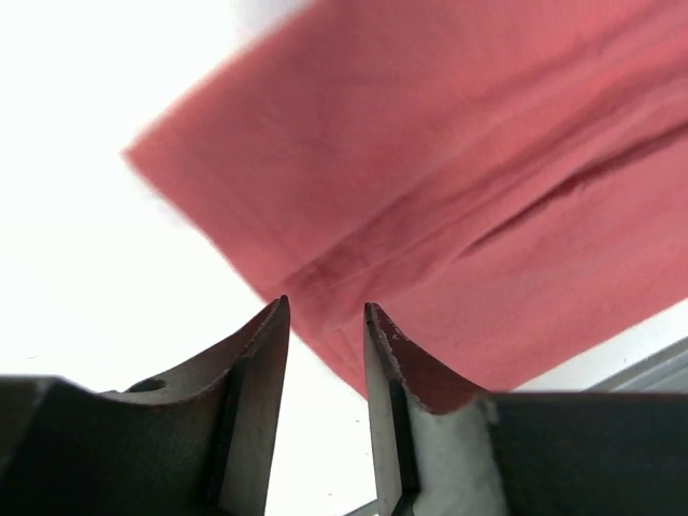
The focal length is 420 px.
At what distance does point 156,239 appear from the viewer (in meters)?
0.188

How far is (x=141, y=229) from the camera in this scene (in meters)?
0.185

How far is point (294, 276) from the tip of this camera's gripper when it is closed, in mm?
58

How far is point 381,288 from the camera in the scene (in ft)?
0.682

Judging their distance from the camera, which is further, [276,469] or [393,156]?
[276,469]

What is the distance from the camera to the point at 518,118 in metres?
0.186

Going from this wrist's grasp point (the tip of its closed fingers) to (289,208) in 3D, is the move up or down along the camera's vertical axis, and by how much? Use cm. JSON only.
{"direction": "up", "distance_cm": 4.2}

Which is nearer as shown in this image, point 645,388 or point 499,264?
point 499,264

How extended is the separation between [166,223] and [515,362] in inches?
8.77

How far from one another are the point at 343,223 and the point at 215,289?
71 mm

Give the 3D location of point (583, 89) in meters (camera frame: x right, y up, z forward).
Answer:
(0.106, 0.075, 0.183)

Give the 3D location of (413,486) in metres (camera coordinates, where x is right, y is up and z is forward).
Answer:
(0.011, -0.034, 0.062)

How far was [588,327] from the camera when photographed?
262 millimetres

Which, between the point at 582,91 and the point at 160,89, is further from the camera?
the point at 582,91

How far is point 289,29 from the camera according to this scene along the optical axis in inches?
6.08

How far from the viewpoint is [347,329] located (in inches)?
9.03

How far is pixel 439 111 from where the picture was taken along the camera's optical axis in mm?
178

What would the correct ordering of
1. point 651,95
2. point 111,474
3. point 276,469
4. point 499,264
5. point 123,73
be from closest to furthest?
1. point 111,474
2. point 123,73
3. point 651,95
4. point 499,264
5. point 276,469

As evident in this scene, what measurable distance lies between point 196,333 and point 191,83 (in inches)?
4.82

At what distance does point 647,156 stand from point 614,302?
3.72 inches

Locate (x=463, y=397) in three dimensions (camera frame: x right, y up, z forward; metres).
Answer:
(0.020, -0.023, 0.070)

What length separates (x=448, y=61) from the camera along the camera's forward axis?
0.553 feet

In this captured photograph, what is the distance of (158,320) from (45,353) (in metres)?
0.059

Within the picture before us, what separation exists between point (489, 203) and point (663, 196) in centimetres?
9.6

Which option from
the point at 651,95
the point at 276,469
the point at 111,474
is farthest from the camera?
the point at 276,469

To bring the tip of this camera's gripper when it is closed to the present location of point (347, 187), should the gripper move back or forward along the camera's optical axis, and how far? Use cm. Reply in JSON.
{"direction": "forward", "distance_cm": 4.0}

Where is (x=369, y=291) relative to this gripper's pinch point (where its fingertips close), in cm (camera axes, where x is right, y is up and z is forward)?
(1.9, 0.2, 5.8)
